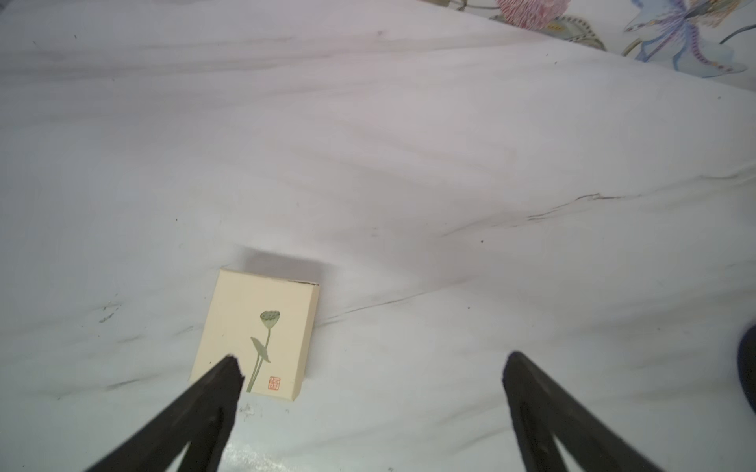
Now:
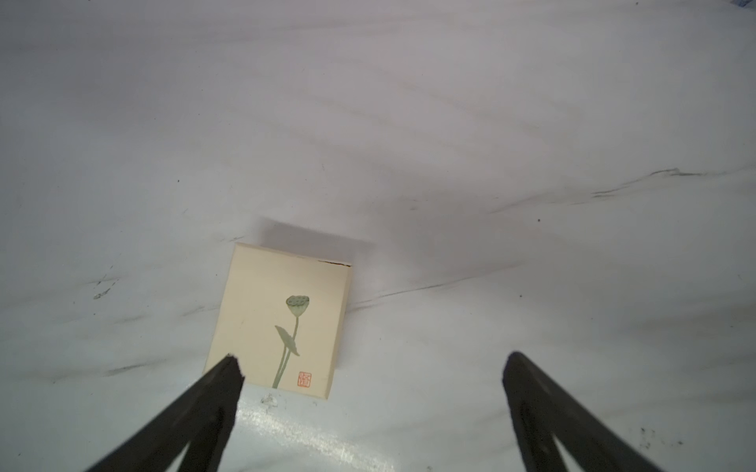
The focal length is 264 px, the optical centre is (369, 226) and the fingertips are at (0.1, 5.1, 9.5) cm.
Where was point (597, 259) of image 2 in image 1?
[534, 273]
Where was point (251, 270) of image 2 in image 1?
[232, 292]
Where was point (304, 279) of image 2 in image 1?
[276, 297]
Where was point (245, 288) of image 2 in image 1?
[226, 306]
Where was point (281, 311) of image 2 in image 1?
[255, 324]
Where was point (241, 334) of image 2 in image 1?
[221, 346]
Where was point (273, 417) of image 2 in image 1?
[250, 424]
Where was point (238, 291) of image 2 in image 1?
[220, 309]
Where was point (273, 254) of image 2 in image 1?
[250, 276]
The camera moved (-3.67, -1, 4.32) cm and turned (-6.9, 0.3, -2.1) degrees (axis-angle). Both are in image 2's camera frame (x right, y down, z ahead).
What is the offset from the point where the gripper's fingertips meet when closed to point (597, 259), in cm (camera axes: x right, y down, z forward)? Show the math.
Same point in image 1: (534, 273)
Lens distortion: small
Without the rotation = (534, 273) rotated by (6.9, -0.3, 2.1) degrees = (528, 246)
Disparity in x = 528 - 597 = -69 px
Pixels from centre = 528 - 369 = 159 px
Depth = (focal length · move right - pixels from centre · move ahead) / disparity = (264 · (-3.67) - 159 · 4.32) / (-69) = (-968.88 - 686.88) / (-69) = -1655.76 / (-69) = 24.0 cm
Right of the camera = (x - centre x) · depth / focal length = (597 - 369) · 24.0 / 264 = 20.7 cm
Down from the camera = (y - centre y) · depth / focal length = (259 - 226) · 24.0 / 264 = 3.0 cm
From the fingertips = (right, down, depth) - fingertips = (20.7, 3.0, 24.0) - (0.1, 5.1, 9.5) = (20.6, -2.1, 14.5) cm
Between the fingers? no
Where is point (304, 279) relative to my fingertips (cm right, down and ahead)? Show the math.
Same point in image 1: (276, 297)
Lens distortion: small
Without the rotation = (276, 297) rotated by (6.9, -0.3, 2.1) degrees = (275, 261)
Disparity in x = 275 - 304 = -29 px
Pixels from centre = 275 - 369 = -94 px
Depth = (focal length · move right - pixels from centre · move ahead) / disparity = (264 · (-3.67) - (-94) · 4.32) / (-29) = (-968.88 - (-406.08)) / (-29) = -562.8 / (-29) = 19.4 cm
Right of the camera ≈ -4.7 cm
Down from the camera ≈ 3.7 cm
From the fingertips = (right, down, depth) - fingertips = (-4.7, 3.7, 19.4) - (0.1, 5.1, 9.5) = (-4.8, -1.4, 9.9) cm
Between the fingers? no
